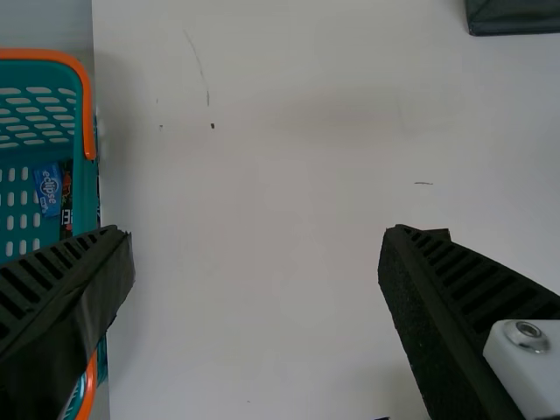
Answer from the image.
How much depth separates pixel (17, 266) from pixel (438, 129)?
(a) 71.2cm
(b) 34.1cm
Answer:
b
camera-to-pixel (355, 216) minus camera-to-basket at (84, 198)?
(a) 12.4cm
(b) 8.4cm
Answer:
b
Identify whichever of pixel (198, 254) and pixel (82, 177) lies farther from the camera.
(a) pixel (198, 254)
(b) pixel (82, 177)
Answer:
a
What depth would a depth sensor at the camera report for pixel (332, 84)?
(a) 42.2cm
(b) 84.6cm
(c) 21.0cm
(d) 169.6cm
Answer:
a
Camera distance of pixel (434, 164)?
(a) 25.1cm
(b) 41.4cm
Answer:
b
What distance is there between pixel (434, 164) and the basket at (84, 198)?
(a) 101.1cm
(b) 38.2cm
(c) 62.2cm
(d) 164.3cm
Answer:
b
